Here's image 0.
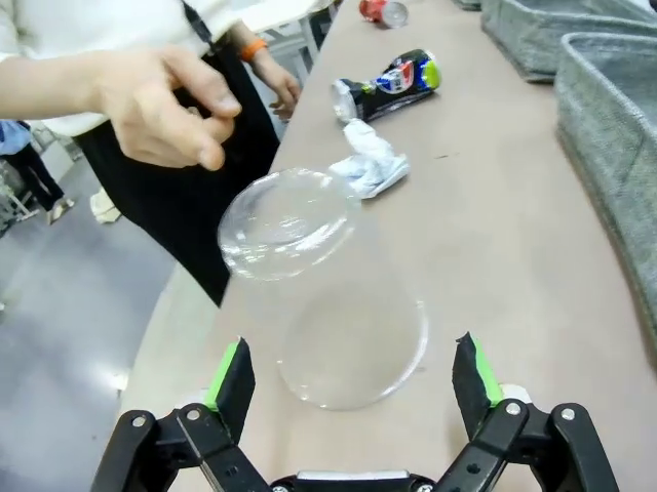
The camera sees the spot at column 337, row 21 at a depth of 28.1 inches.
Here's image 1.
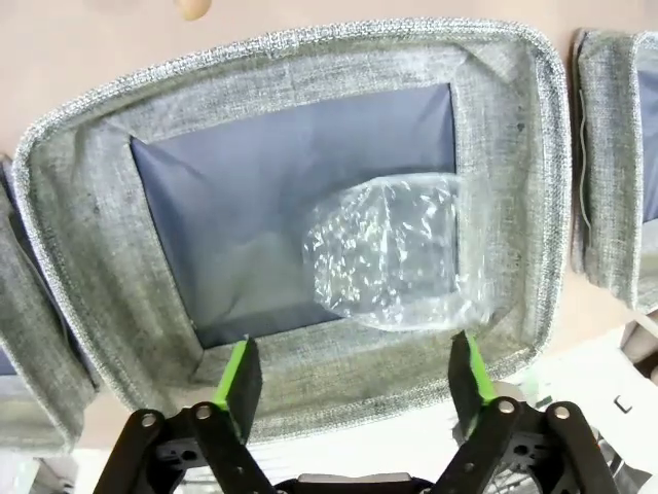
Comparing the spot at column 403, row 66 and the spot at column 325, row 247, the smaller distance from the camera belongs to the spot at column 403, row 66.
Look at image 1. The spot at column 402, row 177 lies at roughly 9.4 inches from the camera.
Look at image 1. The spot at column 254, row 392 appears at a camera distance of 5.2 inches.
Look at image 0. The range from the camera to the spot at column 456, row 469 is 2.8 inches.
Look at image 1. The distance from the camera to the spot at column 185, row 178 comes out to 8.6 inches.
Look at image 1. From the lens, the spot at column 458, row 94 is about 8.6 inches away.
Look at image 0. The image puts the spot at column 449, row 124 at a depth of 13.3 inches.
